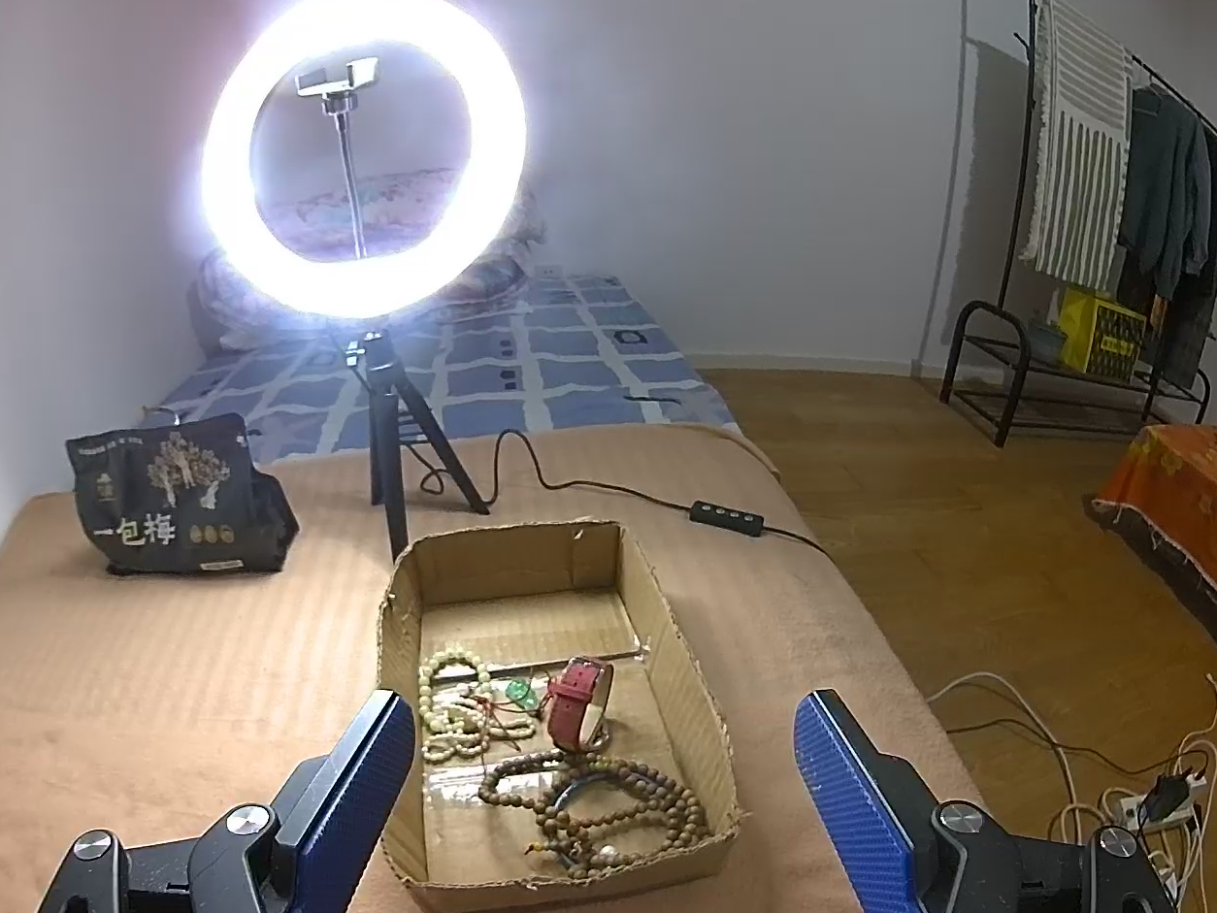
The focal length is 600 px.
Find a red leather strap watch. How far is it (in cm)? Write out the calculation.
Location: (575, 714)
Edge pixels: (568, 751), (585, 657)
Size in pixels = √((585 − 568)² + (751 − 657)²) = 96 px
True size ≈ 5.4 cm
Distance = focal length × true size / size in pixels = 600 × 5.4 / 96 = 33.8 cm
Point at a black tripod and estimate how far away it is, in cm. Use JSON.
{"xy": [386, 381], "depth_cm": 45.5}
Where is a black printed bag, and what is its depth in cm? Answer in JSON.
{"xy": [166, 500], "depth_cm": 44.4}
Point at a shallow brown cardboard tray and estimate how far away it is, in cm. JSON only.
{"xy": [527, 596], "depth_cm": 45.9}
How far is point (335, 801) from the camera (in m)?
0.079
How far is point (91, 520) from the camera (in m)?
0.434
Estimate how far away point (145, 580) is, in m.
0.463
